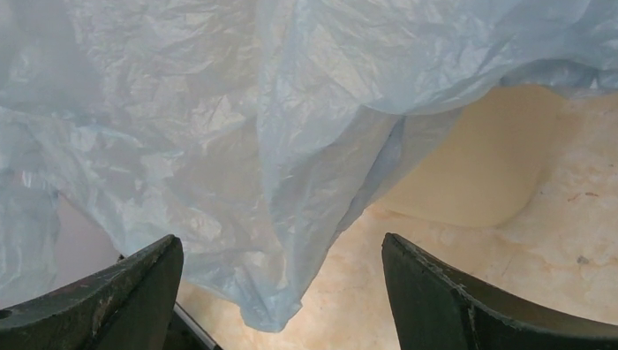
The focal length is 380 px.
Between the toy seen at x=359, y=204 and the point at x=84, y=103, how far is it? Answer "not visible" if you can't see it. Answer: not visible
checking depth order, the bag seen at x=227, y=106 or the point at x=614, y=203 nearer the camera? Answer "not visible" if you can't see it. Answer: The bag seen at x=227, y=106.
